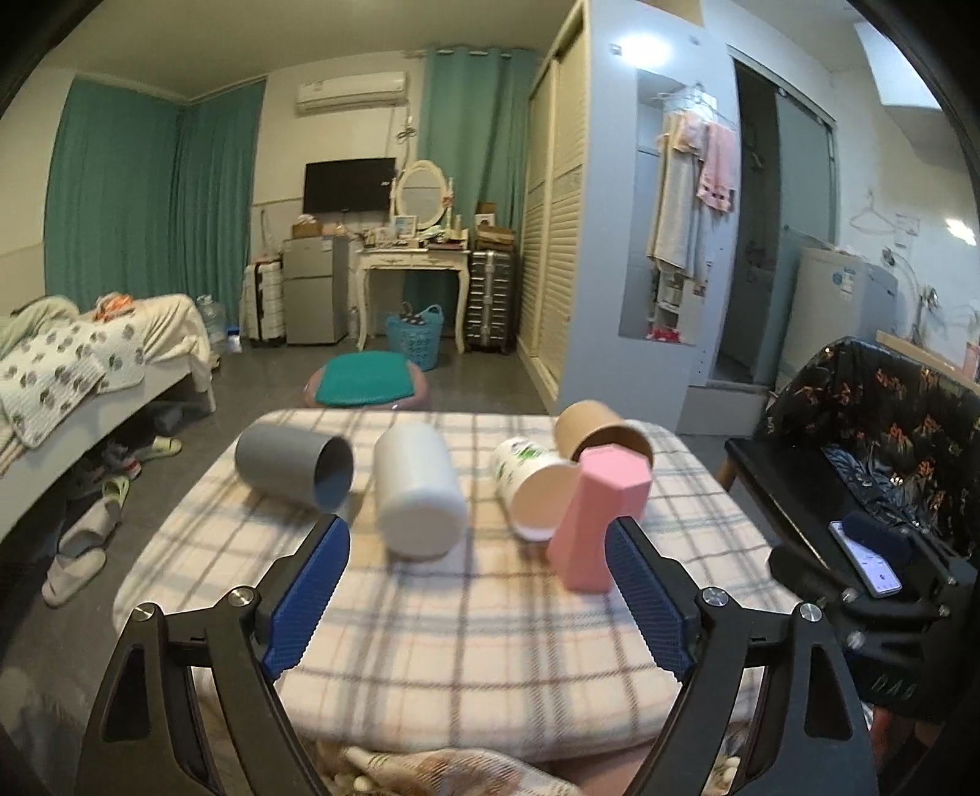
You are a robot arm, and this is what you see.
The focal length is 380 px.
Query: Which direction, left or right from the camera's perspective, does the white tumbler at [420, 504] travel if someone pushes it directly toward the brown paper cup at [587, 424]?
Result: right
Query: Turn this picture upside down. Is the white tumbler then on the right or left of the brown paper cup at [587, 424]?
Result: right
